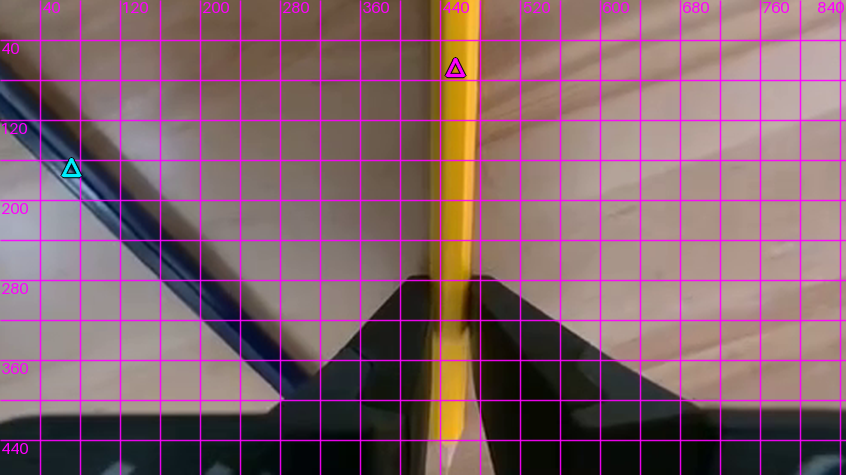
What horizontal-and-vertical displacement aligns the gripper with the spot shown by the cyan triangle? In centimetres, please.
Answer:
left 7.1, then up 2.7
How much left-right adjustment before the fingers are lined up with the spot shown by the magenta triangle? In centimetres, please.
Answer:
left 0.2
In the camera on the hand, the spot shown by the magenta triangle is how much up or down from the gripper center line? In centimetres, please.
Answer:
up 4.5
